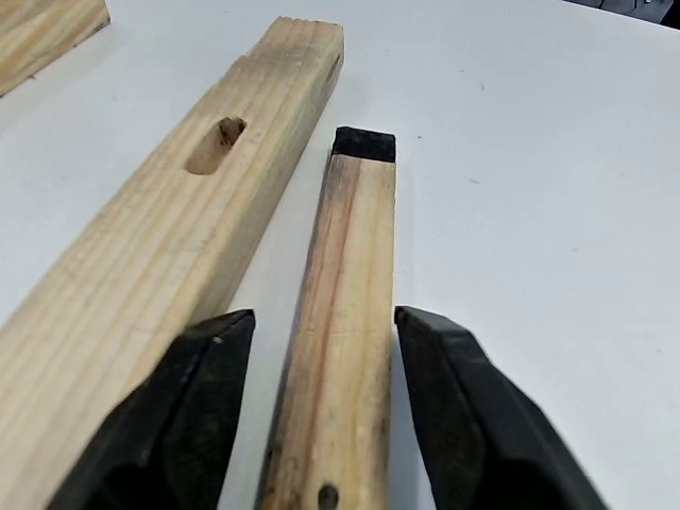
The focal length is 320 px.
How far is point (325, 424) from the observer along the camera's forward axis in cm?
8.0

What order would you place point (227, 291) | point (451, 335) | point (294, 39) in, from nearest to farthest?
1. point (451, 335)
2. point (227, 291)
3. point (294, 39)

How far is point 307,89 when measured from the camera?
5.39 inches

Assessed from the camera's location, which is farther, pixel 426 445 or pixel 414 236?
pixel 414 236

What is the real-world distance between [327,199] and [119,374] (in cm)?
8.4

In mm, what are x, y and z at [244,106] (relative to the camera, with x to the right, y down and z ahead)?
(-35, -70, 128)

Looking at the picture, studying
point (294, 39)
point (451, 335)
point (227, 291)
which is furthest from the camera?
point (294, 39)

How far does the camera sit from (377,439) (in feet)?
0.26

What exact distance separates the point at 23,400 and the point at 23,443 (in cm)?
1.0

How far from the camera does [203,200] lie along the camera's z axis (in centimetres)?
10.3

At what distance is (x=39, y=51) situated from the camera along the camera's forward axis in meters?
0.17

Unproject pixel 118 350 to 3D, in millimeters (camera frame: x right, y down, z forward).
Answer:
(-54, 17, 81)

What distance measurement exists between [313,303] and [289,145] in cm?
6.7

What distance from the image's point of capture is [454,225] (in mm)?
136

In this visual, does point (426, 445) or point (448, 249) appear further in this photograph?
point (448, 249)

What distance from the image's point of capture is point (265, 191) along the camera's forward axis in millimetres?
114

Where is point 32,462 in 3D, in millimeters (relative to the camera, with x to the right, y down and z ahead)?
(-65, 39, 68)

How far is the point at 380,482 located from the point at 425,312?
0.04m

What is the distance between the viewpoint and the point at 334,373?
8.7 cm

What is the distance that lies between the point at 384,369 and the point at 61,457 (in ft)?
0.25

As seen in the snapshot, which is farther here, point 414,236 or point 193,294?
point 414,236

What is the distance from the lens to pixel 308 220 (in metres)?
0.14
